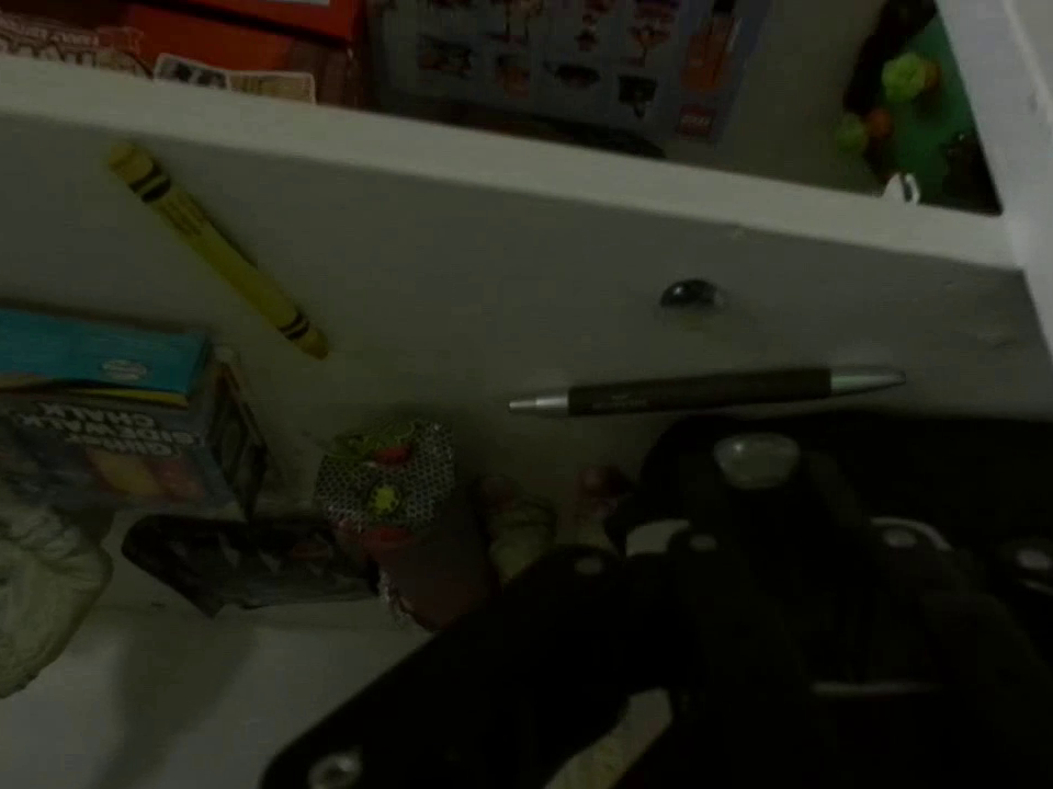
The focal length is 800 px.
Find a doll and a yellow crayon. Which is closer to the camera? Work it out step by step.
Doll: at (0, 581), depth: about 32.9 cm
Yellow crayon: at (218, 254), depth: about 22.4 cm
Comparison: 22.4 < 32.9
Answer: yellow crayon
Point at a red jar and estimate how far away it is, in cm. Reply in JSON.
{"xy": [386, 471], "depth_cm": 27.5}
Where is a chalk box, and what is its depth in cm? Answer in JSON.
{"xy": [93, 439], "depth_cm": 26.4}
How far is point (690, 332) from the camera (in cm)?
26.0
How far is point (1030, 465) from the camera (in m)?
0.284
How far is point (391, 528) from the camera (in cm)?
26.9
